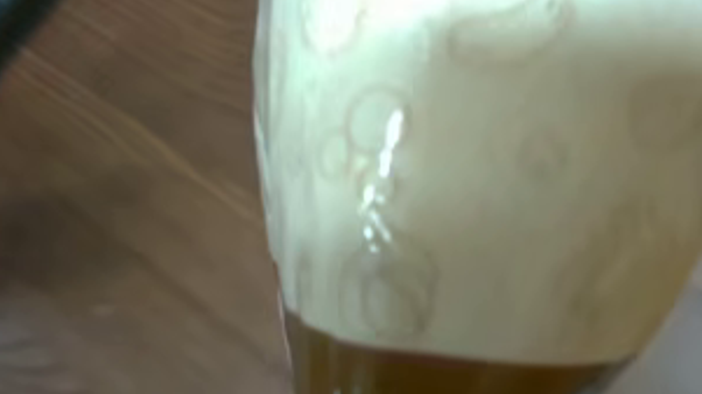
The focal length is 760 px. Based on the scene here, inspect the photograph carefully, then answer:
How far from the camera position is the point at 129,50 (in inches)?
22.48

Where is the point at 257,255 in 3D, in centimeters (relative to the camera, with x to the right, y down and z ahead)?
(-5.8, 3.8, 48.8)

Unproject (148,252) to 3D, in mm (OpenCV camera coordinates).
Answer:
(-134, 38, 516)

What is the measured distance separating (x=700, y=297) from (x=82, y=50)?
0.46m

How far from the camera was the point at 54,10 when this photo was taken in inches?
23.88

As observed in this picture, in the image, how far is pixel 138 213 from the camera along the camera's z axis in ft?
1.73

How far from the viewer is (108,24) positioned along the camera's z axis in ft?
1.92

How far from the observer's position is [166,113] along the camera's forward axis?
54.4 centimetres

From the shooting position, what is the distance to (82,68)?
58.1 centimetres

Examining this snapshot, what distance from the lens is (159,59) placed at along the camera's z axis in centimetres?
56.0

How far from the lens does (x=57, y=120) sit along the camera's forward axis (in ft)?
1.89

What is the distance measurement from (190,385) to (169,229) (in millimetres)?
105

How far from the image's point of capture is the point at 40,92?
0.59 m

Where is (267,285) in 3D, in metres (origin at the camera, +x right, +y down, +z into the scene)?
(-0.052, 0.056, 0.480)

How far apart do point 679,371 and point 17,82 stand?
0.51 meters
